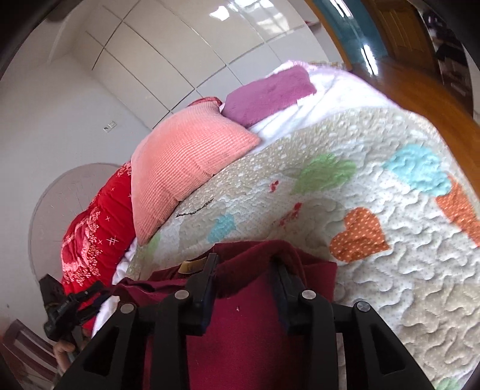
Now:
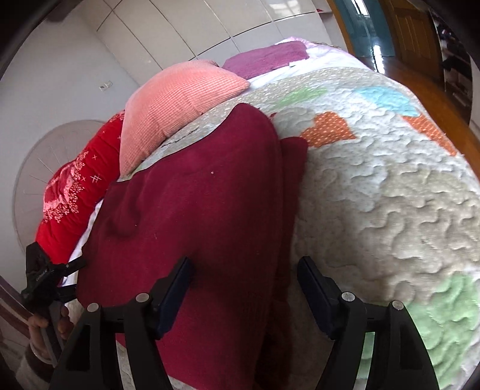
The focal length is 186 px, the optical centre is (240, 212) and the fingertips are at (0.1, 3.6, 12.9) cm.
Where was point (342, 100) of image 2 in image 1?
[373, 186]
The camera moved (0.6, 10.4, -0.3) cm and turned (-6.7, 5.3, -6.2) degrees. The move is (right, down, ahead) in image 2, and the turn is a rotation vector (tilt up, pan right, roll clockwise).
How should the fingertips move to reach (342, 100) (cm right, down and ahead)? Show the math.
Same point in image 1: (373, 186)
Lens distortion: too large to triangulate
Depth ≈ 17.4 cm
Right of the camera ≈ 12.6 cm
Down from the camera ≈ -13.9 cm
From the fingertips = (right, down, depth) - fingertips = (12.6, -13.9, 17.4) - (0.1, 3.6, 12.9) = (12.5, -17.5, 4.5) cm
Would the fingertips close on that exact spot? no
